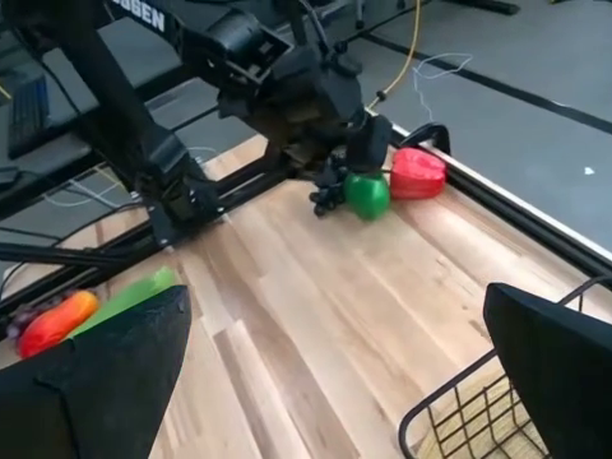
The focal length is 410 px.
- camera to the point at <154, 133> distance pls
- ~598 millimeters
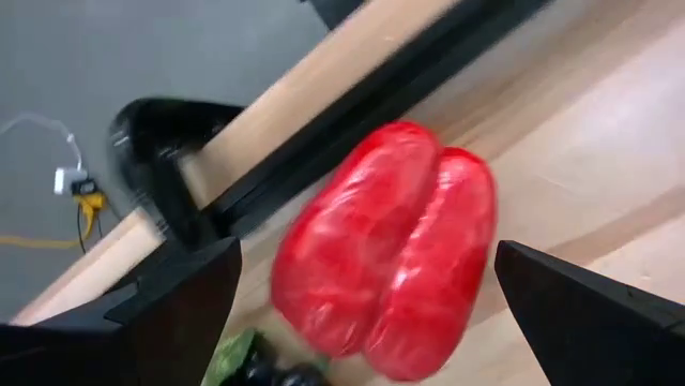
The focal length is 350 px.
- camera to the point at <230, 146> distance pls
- ~143 millimeters
